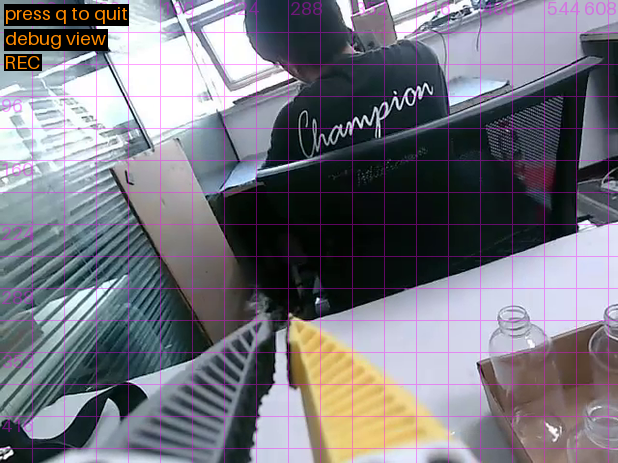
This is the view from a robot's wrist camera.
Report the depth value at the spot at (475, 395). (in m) 0.40 metres.
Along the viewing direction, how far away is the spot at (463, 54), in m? 2.09 metres.
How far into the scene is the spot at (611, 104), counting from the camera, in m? 2.06 metres.
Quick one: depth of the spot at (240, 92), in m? 2.18 metres.
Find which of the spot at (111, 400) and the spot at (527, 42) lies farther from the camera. The spot at (527, 42).
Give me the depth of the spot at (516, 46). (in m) 2.08 metres.
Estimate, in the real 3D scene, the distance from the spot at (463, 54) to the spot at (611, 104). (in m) 0.74 metres.
